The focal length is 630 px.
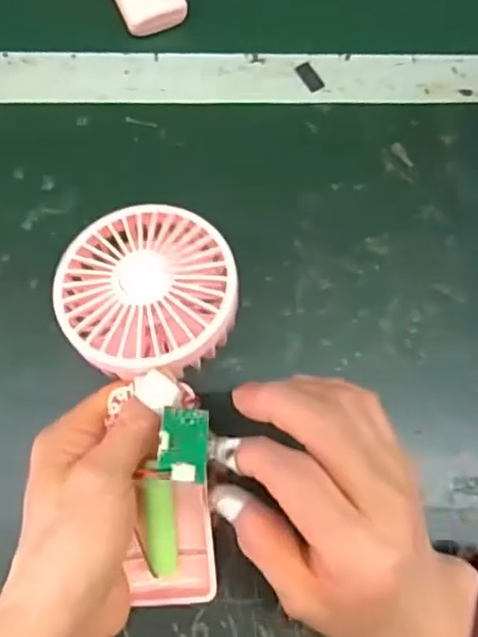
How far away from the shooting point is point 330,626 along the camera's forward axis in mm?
270

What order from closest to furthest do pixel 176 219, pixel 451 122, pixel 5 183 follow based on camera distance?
pixel 176 219
pixel 5 183
pixel 451 122

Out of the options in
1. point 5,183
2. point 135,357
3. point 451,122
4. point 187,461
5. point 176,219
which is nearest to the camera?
point 187,461

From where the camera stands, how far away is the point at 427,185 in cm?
41.8

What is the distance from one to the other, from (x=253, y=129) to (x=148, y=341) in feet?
0.624

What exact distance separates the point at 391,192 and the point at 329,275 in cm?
7.4

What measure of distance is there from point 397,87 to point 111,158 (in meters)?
0.204

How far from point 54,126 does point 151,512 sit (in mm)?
248

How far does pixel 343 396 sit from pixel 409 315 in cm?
14.3

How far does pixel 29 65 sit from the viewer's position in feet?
1.336

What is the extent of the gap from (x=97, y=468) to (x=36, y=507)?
3.2 centimetres

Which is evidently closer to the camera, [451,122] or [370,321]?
[370,321]

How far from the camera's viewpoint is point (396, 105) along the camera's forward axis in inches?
16.88

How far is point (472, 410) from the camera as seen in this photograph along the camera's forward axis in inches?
15.04

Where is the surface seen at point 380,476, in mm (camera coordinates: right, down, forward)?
(55, 61, 259)

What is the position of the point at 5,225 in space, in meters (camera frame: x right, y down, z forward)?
(-0.145, -0.057, 0.379)

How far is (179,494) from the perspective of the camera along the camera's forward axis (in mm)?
306

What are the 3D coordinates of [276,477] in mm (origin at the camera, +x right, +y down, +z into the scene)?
(15, 62, 259)

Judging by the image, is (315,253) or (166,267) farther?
(315,253)

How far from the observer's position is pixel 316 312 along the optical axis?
1.270 ft

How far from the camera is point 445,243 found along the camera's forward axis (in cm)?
40.6

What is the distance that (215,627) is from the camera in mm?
342

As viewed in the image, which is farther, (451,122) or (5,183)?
(451,122)
